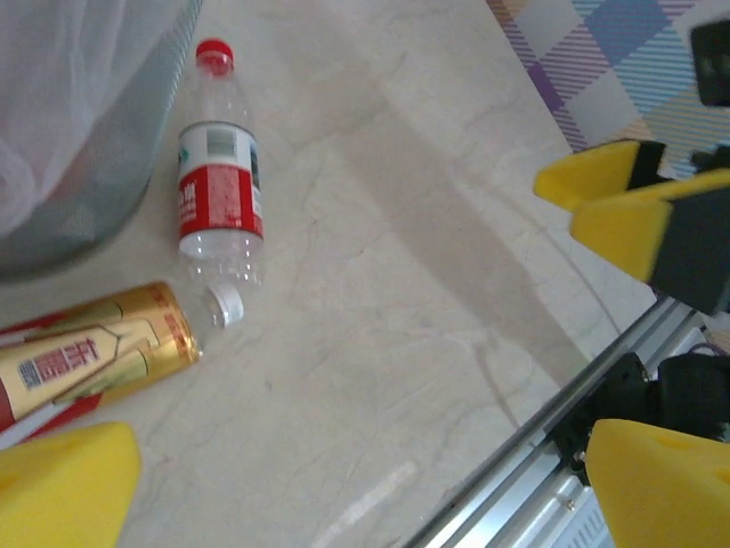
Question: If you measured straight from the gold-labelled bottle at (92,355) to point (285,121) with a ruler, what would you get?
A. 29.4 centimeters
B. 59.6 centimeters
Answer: A

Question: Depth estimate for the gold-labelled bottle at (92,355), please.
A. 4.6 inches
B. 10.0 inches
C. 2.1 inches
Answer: B

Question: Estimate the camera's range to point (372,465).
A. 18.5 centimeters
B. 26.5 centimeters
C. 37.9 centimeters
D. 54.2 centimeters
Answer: C

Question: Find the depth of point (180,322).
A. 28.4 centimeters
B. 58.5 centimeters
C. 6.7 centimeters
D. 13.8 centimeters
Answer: A

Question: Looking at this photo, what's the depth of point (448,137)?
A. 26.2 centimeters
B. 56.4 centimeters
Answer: B

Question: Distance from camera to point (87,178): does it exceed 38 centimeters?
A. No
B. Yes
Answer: A

